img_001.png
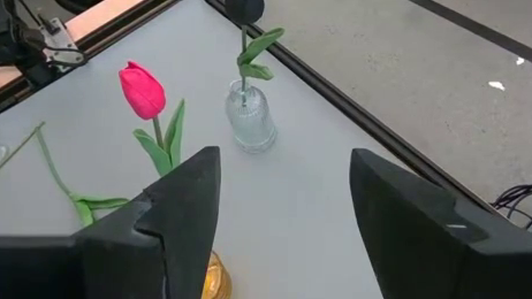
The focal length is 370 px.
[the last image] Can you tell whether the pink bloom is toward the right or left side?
left

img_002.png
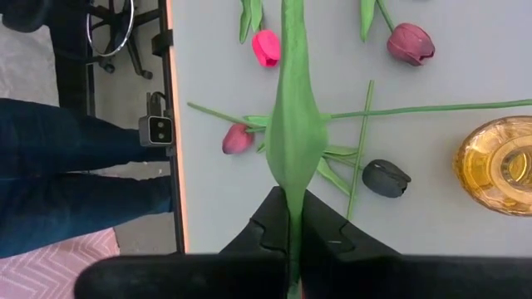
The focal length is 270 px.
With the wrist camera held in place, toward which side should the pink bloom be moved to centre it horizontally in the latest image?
left

